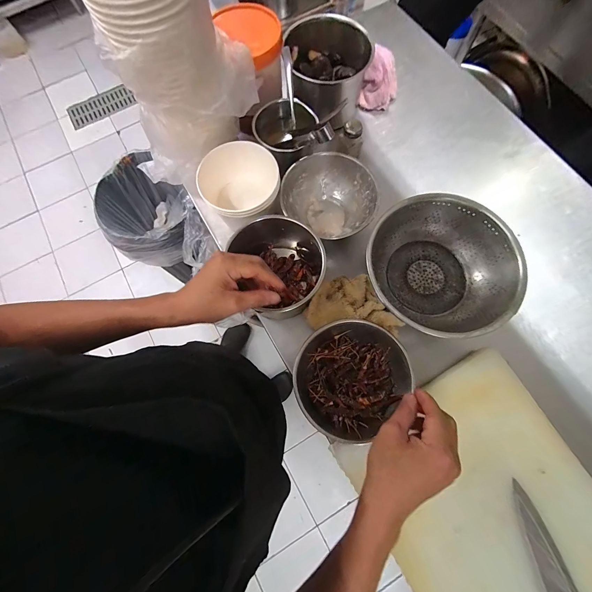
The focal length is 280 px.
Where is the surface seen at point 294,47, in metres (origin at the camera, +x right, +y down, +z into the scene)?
(-0.004, -0.495, 0.549)

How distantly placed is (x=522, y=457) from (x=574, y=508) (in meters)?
0.08

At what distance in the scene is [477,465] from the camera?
1.301 feet

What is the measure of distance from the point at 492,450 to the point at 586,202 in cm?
51.5

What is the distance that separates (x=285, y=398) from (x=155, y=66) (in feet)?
3.96

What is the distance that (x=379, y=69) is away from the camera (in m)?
0.57

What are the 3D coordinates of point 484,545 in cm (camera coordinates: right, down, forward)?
(26.0, 34.5, 38.0)

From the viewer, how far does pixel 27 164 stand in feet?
5.48

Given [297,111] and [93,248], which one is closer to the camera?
[297,111]

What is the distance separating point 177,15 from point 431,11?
96.3 cm

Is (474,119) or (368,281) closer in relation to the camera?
(368,281)

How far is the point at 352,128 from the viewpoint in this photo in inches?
19.37

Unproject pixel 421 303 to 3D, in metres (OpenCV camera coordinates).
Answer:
(0.215, 0.012, 0.472)

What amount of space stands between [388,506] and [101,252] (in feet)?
6.12

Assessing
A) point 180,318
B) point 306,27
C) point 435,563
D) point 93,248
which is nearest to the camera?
point 180,318

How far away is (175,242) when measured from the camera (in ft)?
3.00

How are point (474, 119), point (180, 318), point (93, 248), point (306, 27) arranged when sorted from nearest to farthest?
point (180, 318) < point (306, 27) < point (474, 119) < point (93, 248)

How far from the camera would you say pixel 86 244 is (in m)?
1.56

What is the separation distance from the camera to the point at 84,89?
1.85 meters

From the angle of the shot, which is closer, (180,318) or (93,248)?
(180,318)

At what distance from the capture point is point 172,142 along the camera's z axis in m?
0.47

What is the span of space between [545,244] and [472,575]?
553 mm

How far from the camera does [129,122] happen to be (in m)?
1.69
